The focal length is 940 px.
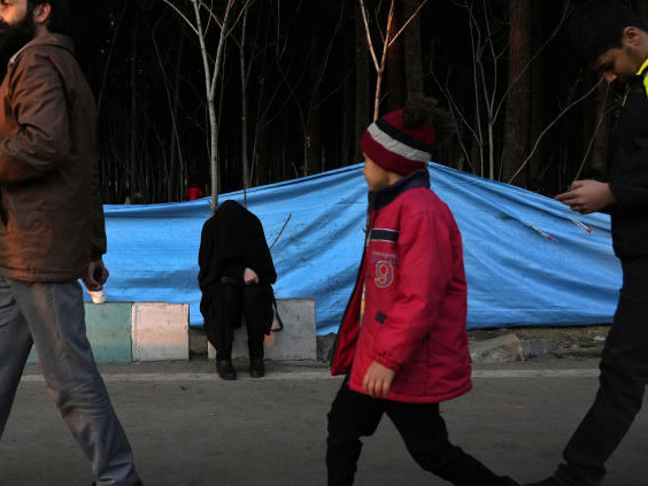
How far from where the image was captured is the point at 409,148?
3.12 m

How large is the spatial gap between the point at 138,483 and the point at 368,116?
13581 mm

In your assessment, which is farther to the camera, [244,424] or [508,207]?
[508,207]

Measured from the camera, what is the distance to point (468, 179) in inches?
310

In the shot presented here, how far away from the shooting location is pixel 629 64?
366 cm

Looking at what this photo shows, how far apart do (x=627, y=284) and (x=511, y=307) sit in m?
4.22

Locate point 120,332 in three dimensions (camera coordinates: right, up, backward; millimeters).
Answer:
(-1448, -638, -6567)

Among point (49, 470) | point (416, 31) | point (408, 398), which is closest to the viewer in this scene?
point (408, 398)

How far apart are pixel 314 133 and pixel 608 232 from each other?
15616 mm

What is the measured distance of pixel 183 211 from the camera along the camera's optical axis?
7958 mm

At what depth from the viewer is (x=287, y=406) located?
214 inches

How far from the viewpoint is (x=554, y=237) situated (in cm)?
789

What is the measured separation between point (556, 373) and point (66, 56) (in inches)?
162

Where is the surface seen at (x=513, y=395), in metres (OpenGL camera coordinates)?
(1.12, -0.91, -5.74)

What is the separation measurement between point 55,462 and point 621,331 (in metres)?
2.51

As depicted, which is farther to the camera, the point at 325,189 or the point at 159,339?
the point at 325,189

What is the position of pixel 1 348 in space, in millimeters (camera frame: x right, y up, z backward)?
(-1250, -412, -3550)

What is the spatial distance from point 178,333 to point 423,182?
381cm

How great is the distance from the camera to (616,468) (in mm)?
4326

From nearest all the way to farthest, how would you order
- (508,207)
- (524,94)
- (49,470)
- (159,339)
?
1. (49,470)
2. (159,339)
3. (508,207)
4. (524,94)

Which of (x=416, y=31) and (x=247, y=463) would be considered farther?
(x=416, y=31)

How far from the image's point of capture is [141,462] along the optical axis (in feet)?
14.1

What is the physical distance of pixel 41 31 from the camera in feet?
11.8
